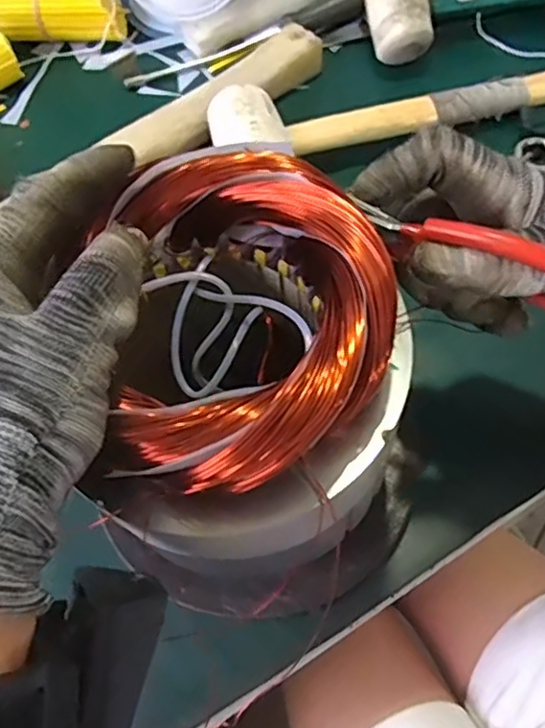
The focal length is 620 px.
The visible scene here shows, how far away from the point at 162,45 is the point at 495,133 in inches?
12.05

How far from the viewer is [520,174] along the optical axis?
0.876 ft

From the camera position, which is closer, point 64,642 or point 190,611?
point 64,642

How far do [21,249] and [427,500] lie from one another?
0.882 ft

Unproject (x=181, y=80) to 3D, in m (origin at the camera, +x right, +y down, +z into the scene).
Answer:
(-0.080, -0.249, 0.558)

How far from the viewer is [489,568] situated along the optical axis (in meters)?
0.564

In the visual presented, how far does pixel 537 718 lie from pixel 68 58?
67.8 centimetres

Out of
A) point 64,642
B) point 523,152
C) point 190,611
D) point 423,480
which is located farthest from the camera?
point 523,152

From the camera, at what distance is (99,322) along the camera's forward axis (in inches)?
7.50

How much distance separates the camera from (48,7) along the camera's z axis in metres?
0.556

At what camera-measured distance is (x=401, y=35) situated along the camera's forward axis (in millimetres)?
510

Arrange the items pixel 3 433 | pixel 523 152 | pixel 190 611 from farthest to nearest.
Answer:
1. pixel 523 152
2. pixel 190 611
3. pixel 3 433

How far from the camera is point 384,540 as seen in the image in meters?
0.353

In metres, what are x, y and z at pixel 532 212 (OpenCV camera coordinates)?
(0.108, -0.063, 0.264)

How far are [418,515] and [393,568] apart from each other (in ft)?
0.112

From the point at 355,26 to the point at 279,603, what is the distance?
478 mm

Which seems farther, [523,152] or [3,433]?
[523,152]

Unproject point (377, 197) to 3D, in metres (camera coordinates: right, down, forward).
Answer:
(0.044, -0.070, 0.267)

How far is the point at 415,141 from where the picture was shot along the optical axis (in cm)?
26.4

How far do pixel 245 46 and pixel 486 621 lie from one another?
55.3cm

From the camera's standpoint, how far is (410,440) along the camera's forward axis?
388 mm

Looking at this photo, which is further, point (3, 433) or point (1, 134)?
point (1, 134)

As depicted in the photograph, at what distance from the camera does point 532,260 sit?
241 mm
